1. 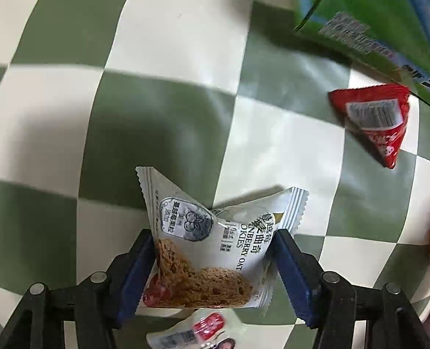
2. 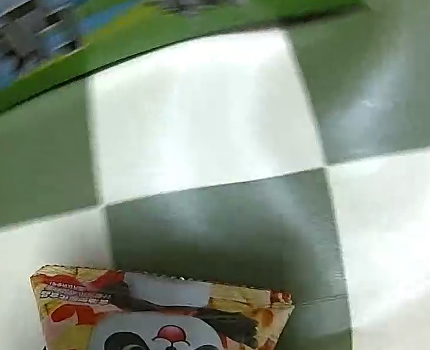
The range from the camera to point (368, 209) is 11.9 cm.
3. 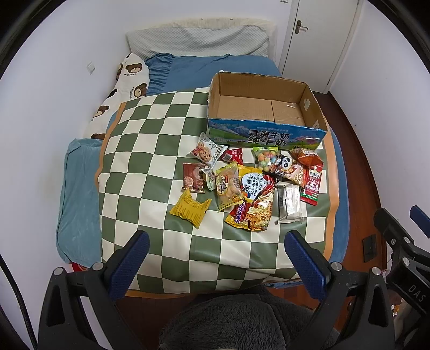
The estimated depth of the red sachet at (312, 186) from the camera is 42.3 cm.
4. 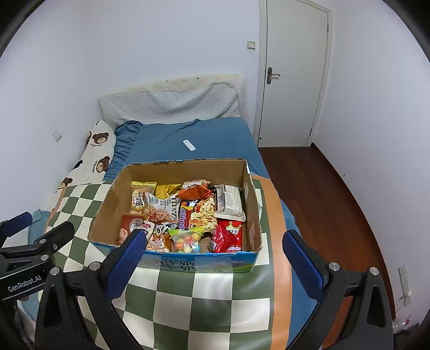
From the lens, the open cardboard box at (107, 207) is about 33.0 cm away.
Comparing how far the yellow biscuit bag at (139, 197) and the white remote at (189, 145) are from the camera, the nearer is the yellow biscuit bag.
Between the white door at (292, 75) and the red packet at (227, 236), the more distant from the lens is the white door.
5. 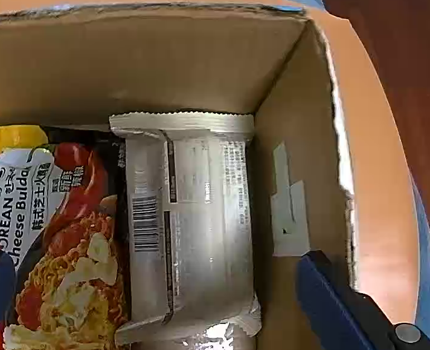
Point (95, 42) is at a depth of 12.1 cm.
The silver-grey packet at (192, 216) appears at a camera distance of 16.1 cm.
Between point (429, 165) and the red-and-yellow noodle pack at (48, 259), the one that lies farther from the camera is point (429, 165).
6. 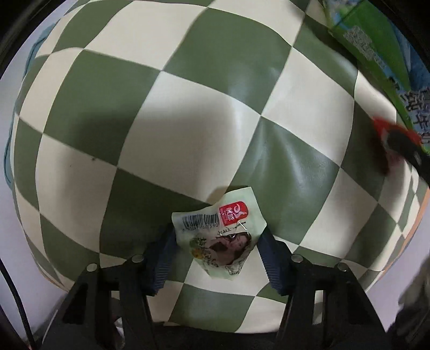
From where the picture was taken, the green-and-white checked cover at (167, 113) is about 8.7 cm away.
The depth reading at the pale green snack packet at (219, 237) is 9.7 cm.
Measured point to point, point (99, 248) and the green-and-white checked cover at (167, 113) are 11.3 cm apart.
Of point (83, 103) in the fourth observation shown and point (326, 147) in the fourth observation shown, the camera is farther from point (326, 147) in the fourth observation shown.
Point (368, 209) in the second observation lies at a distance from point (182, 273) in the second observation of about 6.8 cm.
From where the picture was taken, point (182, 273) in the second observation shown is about 12.0 cm away.
